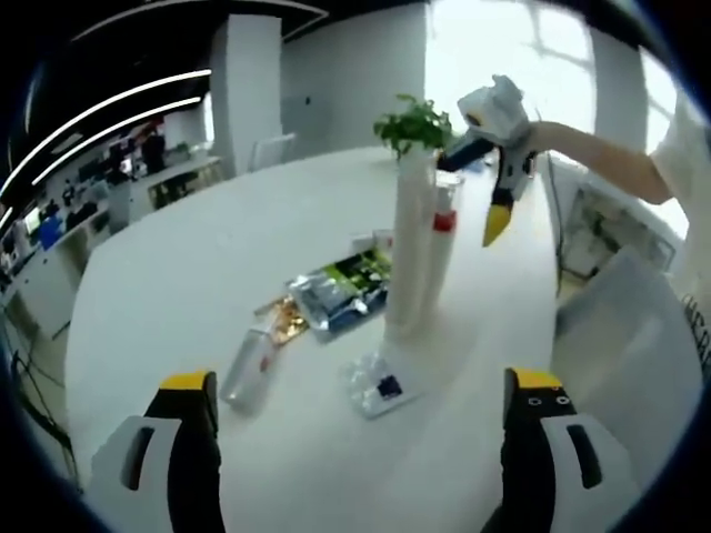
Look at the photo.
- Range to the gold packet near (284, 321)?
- Depth: 27.2 cm.
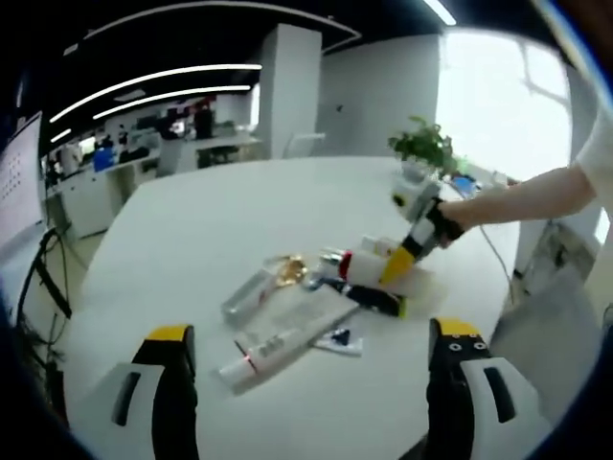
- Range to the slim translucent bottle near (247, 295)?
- Depth: 23.8 cm.
